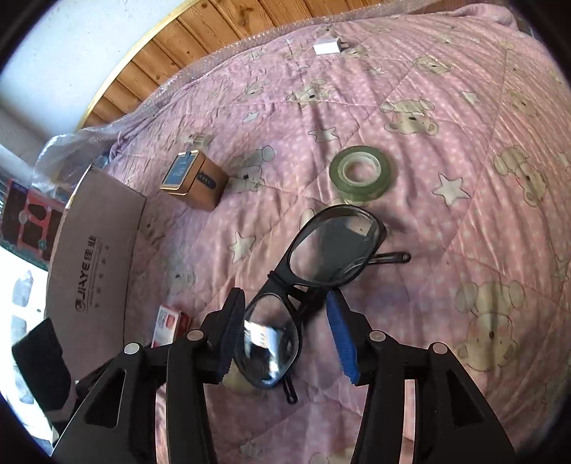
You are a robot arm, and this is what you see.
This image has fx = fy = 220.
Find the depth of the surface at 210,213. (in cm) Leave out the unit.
22.4
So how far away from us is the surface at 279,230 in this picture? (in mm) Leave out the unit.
176
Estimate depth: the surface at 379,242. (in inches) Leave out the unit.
4.9
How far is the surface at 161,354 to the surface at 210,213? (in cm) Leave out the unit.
17.3
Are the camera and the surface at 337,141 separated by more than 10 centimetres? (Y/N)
Y
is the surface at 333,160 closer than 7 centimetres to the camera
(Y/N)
N
